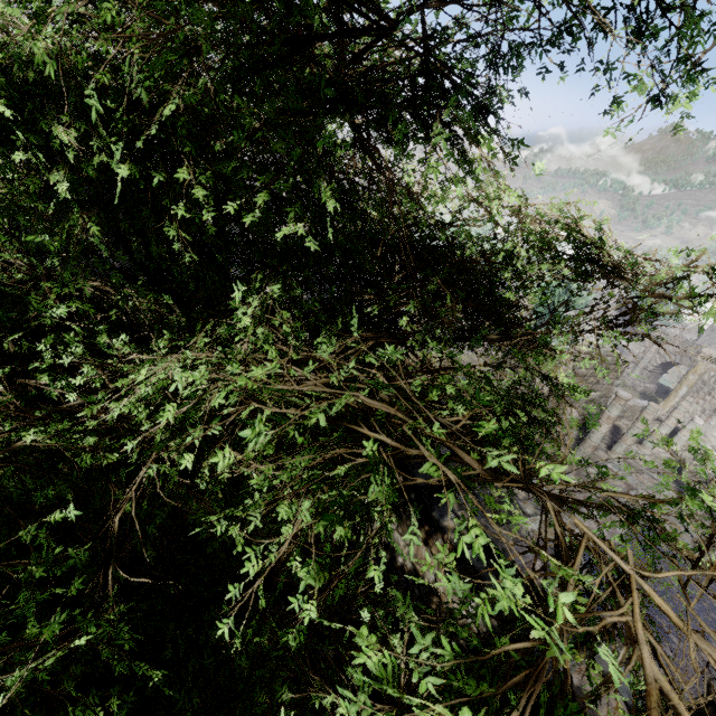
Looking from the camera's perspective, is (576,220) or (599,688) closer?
(599,688)

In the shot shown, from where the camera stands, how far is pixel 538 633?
3.03 ft

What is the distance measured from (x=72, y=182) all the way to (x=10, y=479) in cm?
205

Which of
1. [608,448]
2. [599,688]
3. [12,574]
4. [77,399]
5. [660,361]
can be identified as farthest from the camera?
[660,361]

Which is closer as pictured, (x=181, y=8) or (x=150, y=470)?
(x=181, y=8)

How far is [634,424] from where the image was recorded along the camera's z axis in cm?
1753

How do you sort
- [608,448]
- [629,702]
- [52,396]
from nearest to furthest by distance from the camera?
[52,396] < [629,702] < [608,448]

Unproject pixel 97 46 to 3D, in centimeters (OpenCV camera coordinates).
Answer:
(-121, -145, 167)

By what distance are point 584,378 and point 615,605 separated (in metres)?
19.9

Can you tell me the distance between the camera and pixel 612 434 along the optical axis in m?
21.0

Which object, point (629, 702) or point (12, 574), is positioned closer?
point (12, 574)

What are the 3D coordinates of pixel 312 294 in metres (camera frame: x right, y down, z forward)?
(-0.52, -0.72, 4.10)

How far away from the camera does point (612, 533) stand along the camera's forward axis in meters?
12.9

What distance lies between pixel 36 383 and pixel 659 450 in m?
27.8

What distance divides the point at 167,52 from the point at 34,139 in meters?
1.51

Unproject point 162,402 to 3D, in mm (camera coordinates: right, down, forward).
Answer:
(-2243, 508, 4113)

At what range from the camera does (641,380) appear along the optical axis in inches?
1422

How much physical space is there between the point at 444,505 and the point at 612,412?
44.4ft

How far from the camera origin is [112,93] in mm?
2523

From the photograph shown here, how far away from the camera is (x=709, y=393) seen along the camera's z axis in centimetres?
2453

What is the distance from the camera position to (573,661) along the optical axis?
3818 mm

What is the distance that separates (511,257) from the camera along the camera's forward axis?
17.6ft

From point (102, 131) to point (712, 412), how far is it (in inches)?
1352
